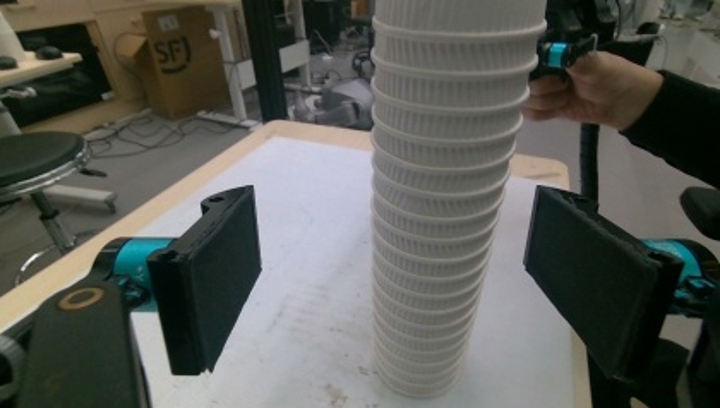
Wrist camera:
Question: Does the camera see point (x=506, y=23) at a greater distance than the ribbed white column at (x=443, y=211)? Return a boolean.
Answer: False

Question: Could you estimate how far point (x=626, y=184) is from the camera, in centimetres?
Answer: 177.5 centimetres.

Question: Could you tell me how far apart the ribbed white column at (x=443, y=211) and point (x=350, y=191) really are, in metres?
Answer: 0.362 metres.

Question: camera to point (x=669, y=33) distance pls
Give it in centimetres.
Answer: 265.4 centimetres.

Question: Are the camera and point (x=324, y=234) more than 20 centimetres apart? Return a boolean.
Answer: True

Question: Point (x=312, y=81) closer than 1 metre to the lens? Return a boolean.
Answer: False

